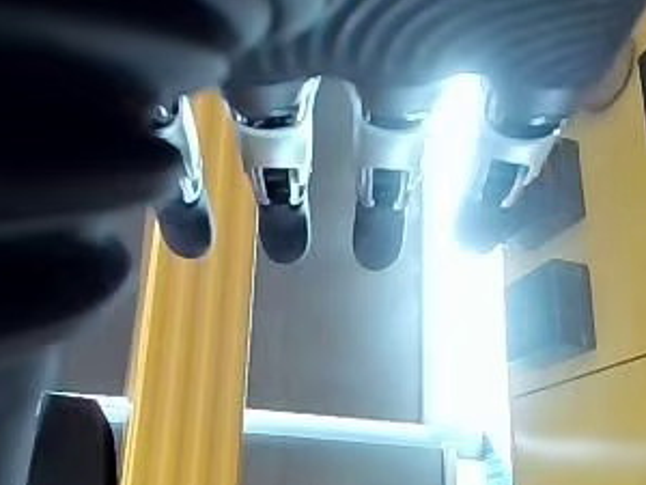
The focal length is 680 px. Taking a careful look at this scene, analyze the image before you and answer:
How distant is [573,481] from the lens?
2.266ft

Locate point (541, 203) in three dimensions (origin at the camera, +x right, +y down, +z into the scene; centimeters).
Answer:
(25.2, -4.2, 81.6)

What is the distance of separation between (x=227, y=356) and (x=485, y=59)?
23.8cm

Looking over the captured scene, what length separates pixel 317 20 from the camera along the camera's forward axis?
8.8cm

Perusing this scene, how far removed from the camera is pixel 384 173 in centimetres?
15.2

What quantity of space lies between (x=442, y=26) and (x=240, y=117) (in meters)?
0.056

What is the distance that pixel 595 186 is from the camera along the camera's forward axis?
750mm

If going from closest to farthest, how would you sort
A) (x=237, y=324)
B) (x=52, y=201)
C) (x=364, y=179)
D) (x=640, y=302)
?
(x=52, y=201) < (x=364, y=179) < (x=237, y=324) < (x=640, y=302)

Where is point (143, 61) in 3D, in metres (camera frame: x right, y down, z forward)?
(-0.017, -0.017, 0.068)

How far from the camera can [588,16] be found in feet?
0.304

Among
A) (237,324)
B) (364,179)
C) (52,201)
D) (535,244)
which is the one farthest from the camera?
(535,244)

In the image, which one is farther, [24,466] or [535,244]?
[535,244]

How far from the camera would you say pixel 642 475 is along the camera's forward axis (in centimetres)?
61.6

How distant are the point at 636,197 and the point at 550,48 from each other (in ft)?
2.149

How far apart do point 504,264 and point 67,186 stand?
32.79 inches

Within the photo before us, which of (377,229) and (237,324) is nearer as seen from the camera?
(377,229)

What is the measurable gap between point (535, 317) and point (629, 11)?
710 millimetres

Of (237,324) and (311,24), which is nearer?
(311,24)

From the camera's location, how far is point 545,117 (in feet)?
0.399

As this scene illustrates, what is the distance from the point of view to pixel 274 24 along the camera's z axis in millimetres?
80

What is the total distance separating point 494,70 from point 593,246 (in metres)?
0.681

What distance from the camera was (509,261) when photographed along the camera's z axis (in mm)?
855

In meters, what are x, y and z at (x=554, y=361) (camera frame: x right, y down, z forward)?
(0.254, 0.132, 0.750)
